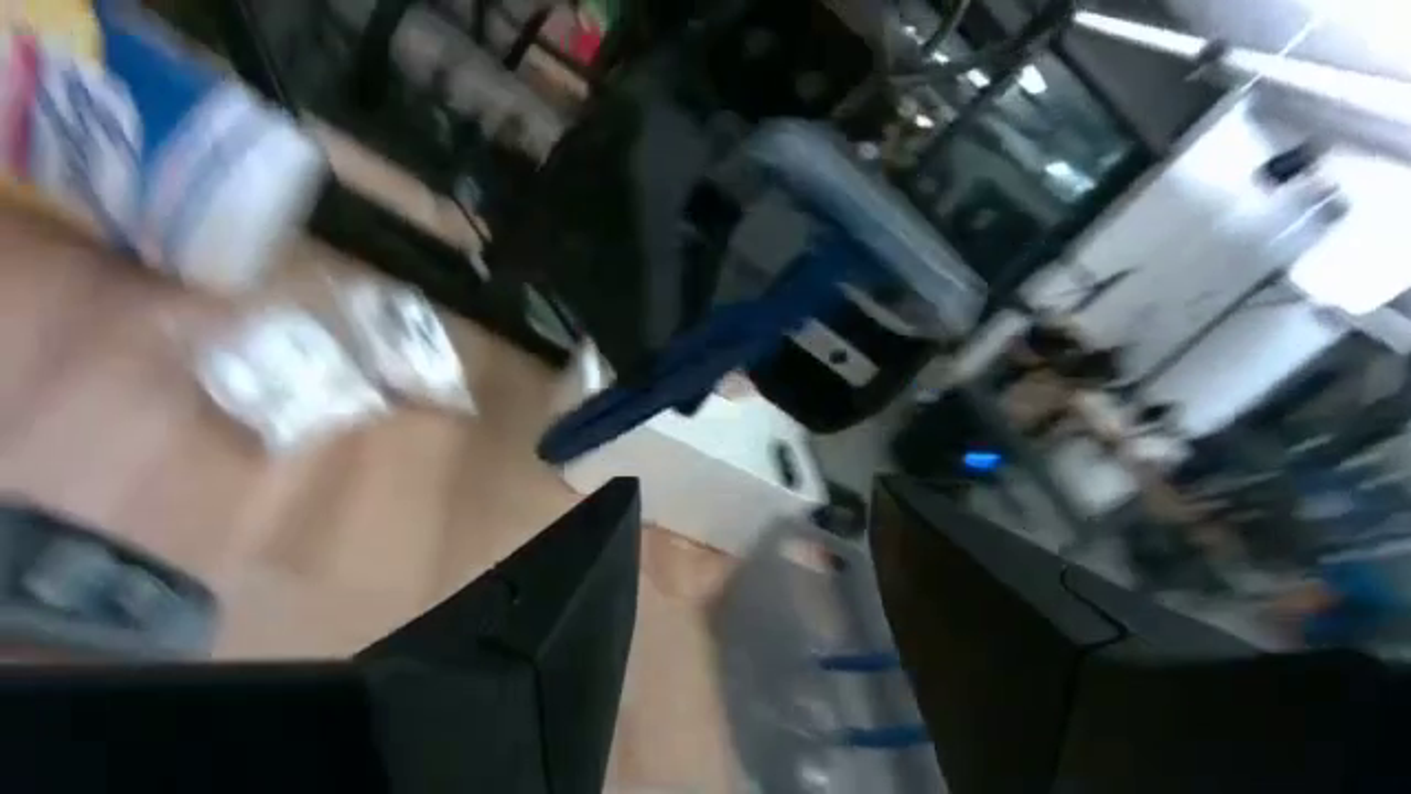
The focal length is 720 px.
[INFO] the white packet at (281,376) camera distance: 37 cm
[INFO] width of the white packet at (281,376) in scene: 7 cm
